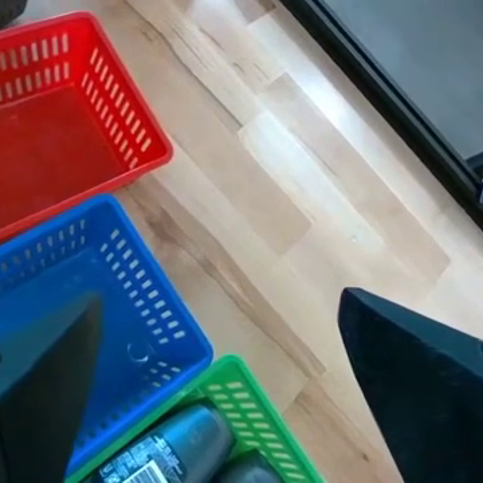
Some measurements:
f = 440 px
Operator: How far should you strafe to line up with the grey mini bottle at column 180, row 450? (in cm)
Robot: That's 1.6 centimeters left.
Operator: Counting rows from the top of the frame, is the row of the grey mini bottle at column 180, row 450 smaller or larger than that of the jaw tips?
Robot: The row number is larger for the grey mini bottle at column 180, row 450.
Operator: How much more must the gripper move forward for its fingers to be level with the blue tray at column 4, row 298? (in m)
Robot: 0.145 meters ahead.
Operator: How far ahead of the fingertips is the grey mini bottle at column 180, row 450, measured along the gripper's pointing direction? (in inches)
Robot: Around 2.6 inches to go.
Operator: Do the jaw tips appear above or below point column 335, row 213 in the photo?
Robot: The jaw tips appear below point column 335, row 213 in the photo.
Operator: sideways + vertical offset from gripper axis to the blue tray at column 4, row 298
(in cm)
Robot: It's 12.7 centimeters left and 7.3 centimeters down in the gripper's frame.
